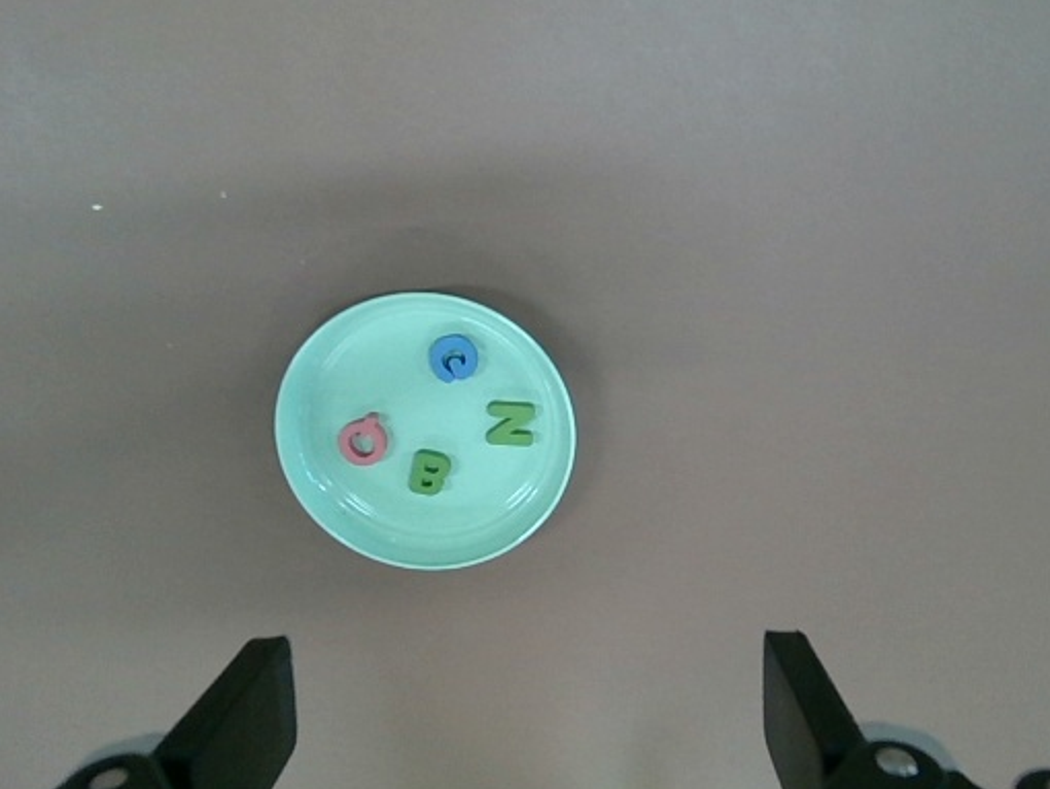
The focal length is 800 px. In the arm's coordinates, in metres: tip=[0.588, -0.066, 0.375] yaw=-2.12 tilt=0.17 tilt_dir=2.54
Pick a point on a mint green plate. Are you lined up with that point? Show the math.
Mint green plate: at (464, 468)
Where the gripper would land: (562, 288)
Offset right in the image: about -0.070 m
Offset up in the image: about -0.126 m
Image right, in the arm's axes = (cos(yaw), sin(yaw)) = (cos(-2.12), sin(-2.12)) = (-0.522, -0.853)
Image up, in the arm's axes = (-sin(yaw), cos(yaw)) = (0.853, -0.522)
Move = offset right * image right + offset up * image up = -0.070 * (-0.522, -0.853) + (-0.126) * (0.853, -0.522) = (-0.071, 0.125) m
Goal = tip + move = (0.588, -0.066) + (-0.071, 0.125) = (0.517, 0.059) m
Distance to move = sqrt((-0.071)^2 + 0.125^2) = 0.144 m
Lined up (within 0.02 m)? 0.144 >= 0.02, so no
